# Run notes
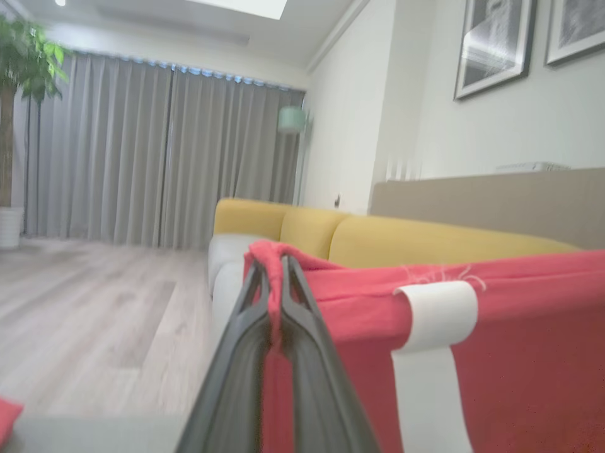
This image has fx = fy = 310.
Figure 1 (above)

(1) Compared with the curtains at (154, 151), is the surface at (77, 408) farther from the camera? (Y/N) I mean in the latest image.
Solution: N
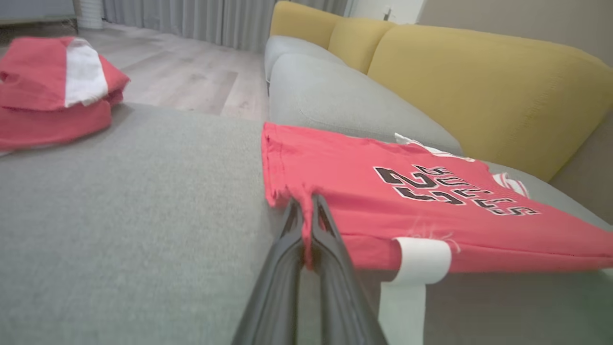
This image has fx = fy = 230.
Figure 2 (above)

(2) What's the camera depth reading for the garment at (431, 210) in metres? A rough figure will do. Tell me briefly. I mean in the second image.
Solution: It's 0.2 m away.
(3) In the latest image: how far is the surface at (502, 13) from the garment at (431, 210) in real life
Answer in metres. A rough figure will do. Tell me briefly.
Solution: About 1.4 m.
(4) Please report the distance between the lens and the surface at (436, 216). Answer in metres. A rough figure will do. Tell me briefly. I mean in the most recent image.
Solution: Close to 0.2 m.
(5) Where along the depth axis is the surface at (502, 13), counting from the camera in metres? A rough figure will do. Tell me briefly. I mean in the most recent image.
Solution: Looks like 1.0 m.
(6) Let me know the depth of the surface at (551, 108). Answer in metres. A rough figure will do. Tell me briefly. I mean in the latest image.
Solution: Estimated at 0.6 m.
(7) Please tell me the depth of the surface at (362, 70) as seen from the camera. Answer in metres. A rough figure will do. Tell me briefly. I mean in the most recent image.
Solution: 1.6 m.
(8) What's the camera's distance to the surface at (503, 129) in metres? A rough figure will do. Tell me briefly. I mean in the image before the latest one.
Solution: Close to 1.5 m.
